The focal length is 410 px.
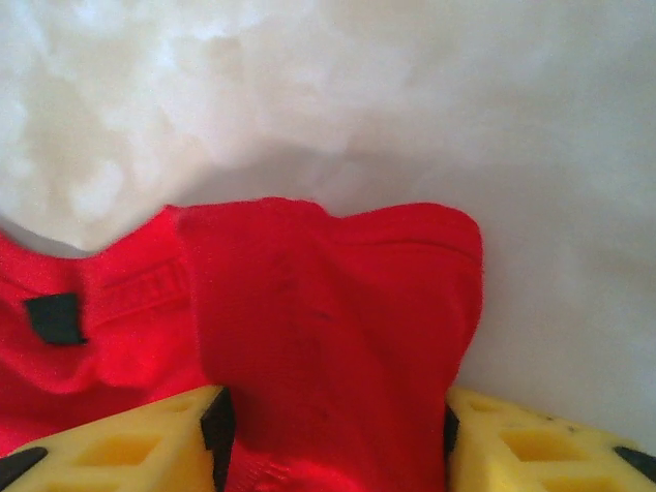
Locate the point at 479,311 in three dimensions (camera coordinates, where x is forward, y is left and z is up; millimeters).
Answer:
(85, -32, -14)

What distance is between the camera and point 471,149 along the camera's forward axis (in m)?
0.087

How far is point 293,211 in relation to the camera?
91mm

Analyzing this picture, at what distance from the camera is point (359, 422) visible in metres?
0.080

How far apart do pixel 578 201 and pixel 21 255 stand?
0.538 ft

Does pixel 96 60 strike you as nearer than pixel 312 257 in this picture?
No

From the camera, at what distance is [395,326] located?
8.3 centimetres

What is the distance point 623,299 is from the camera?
78 millimetres

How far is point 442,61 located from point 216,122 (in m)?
0.060

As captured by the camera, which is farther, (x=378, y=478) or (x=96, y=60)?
(x=96, y=60)

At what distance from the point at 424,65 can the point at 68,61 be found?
0.115 metres

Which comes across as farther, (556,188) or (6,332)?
(6,332)

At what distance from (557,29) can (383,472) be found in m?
0.093

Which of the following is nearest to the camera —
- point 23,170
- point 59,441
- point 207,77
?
point 59,441

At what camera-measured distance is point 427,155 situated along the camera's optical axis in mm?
90

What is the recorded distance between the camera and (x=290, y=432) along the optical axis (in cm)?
8.4

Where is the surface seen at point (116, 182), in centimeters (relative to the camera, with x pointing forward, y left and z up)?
(12.7, 6.6, 2.0)

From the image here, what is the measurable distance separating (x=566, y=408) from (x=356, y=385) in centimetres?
4.4

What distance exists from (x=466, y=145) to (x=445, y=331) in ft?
0.130

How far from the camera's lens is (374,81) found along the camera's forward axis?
94 millimetres

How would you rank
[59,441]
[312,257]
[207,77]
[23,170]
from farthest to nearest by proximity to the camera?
[23,170]
[207,77]
[312,257]
[59,441]

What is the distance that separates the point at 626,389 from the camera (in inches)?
3.10

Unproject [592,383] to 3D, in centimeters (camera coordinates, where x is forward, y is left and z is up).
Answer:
(8.1, -5.3, -2.8)
